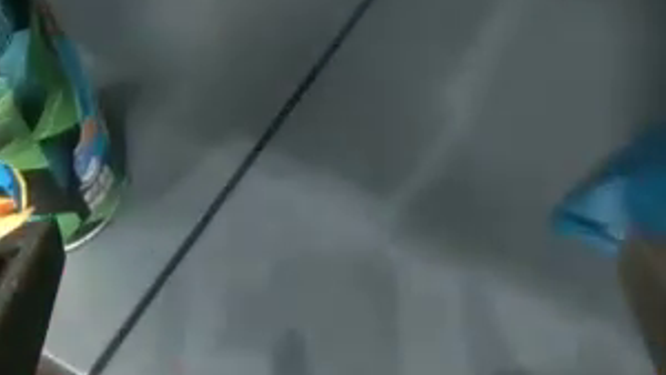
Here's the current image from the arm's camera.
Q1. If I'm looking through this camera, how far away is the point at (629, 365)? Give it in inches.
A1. 10.5

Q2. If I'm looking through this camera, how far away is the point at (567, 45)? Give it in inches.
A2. 14.0

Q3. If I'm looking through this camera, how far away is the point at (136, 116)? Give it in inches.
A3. 12.6

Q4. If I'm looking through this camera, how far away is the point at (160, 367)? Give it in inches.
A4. 10.1

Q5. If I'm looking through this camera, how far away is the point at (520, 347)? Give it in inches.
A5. 10.6

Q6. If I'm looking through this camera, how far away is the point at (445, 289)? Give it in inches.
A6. 11.1

